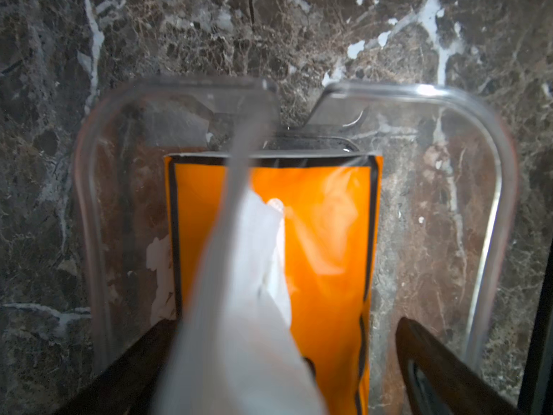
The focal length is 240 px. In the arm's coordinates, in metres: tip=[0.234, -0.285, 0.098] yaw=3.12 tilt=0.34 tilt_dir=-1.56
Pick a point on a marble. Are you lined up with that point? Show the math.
Marble: at (47, 46)
Going straight down, the gripper lands at: (288, 330)
Offset right in the image ≈ -0.158 m
Offset up in the image ≈ 0.135 m
Image right, in the arm's axes = (cos(yaw), sin(yaw)) = (cos(3.12), sin(3.12)) = (-1.000, 0.022)
Image up, in the arm's axes = (-sin(yaw), cos(yaw)) = (-0.022, -1.000)
Move = offset right × image right + offset up × image up = -0.158 × (-1.000, 0.022) + 0.135 × (-0.022, -1.000) = (0.155, -0.138) m
Target = tip + move = (0.234, -0.285) + (0.155, -0.138) = (0.389, -0.423) m
Length of the move = √(0.155² + (-0.138)²) = 0.208 m
Lined up (within 0.02 m)? 0.208 ≥ 0.02, so no
